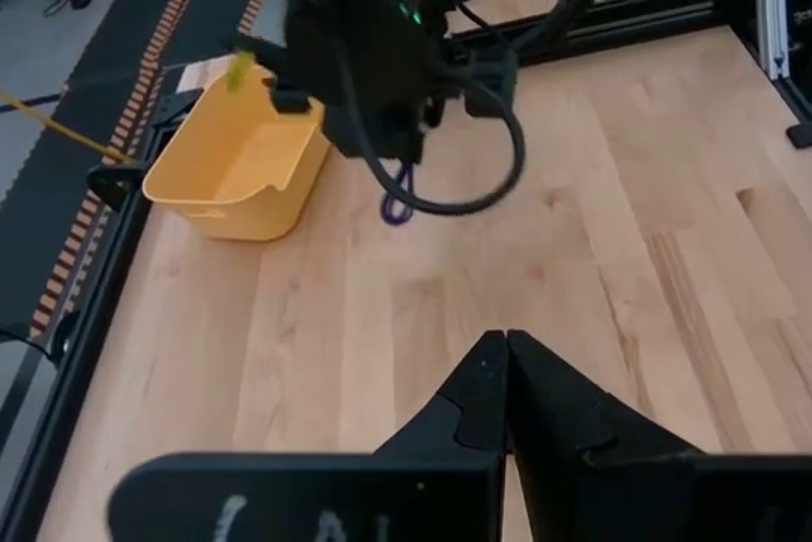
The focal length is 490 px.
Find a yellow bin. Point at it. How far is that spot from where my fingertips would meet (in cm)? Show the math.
Where the fingertips would meet: at (504, 360), depth ≈ 11.0 cm
Yellow bin: at (233, 173), depth ≈ 57.9 cm
Forward = object depth - fingertip depth = 57.9 - 11.0 = 46.9 cm
Right of the fingertips ≈ -28.0 cm
Down from the fingertips ≈ -14.0 cm
Total distance = sqrt(forward^2 + right^2 + down^2) = sqrt(46.9^2 + (-28.0)^2 + (-14.0)^2) = 56.4 cm
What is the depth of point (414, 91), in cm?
27.7
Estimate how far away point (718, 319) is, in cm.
38.1
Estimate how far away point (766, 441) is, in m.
0.329
